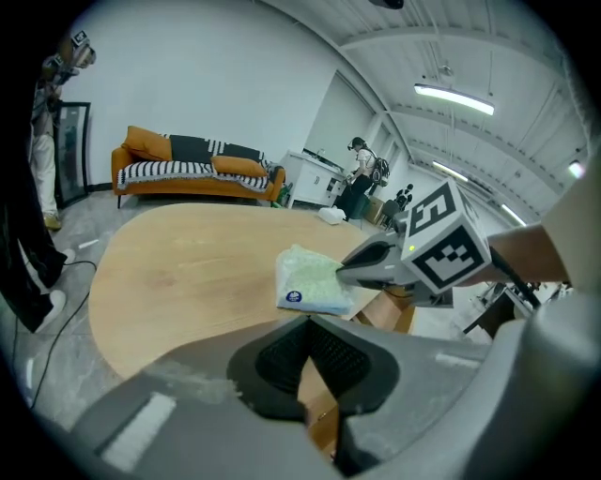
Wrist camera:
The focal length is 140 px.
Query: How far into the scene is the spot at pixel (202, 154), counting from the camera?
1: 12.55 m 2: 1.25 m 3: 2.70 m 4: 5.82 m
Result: 2
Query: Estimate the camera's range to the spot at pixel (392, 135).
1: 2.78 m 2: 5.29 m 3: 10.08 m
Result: 1
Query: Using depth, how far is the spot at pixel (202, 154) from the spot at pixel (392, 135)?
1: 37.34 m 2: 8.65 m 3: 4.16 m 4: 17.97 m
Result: 3
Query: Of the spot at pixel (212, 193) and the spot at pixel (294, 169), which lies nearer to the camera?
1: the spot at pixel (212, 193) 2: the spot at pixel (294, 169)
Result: 1
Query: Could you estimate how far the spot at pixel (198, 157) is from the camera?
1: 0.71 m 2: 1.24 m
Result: 2
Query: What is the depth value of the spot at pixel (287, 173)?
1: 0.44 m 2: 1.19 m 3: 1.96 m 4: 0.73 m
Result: 3
